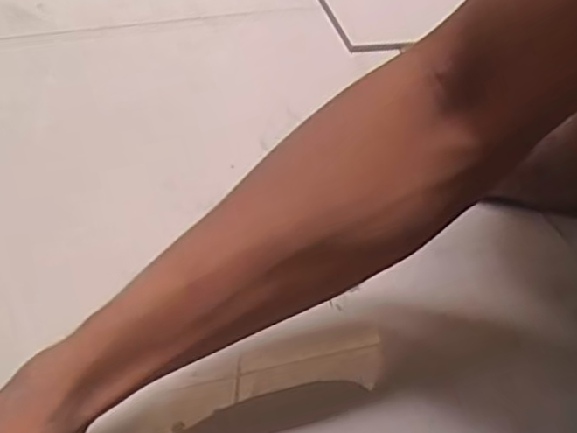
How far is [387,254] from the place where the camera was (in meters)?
0.33

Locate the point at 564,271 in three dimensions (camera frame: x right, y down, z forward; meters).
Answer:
(0.207, 0.042, 0.518)

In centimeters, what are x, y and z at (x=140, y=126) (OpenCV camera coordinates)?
(-16.5, -9.9, 68.9)

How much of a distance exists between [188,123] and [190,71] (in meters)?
0.06

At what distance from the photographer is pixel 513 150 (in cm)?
32.0

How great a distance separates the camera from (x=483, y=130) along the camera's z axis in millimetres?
310

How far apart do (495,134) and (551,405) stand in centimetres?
20.7

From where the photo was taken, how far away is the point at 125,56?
68.4cm

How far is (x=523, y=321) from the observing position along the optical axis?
18.62 inches

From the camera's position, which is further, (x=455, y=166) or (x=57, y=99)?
(x=57, y=99)

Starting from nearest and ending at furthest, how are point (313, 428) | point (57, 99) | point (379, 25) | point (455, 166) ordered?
point (455, 166), point (313, 428), point (57, 99), point (379, 25)

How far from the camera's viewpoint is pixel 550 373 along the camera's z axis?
443 mm

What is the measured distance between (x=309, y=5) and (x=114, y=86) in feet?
0.82

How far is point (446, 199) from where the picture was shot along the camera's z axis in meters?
0.32

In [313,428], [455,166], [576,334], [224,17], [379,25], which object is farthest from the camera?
[379,25]

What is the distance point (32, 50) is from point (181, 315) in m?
0.48

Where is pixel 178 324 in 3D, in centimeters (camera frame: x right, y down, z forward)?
(-5.2, 5.0, 29.5)

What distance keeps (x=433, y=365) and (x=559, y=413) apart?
0.08 metres

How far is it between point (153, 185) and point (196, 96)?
10.9cm

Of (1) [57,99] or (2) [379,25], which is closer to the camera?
(1) [57,99]

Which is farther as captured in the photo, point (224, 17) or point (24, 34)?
point (224, 17)

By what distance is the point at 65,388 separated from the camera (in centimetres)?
27.6

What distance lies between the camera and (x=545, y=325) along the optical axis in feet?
1.56
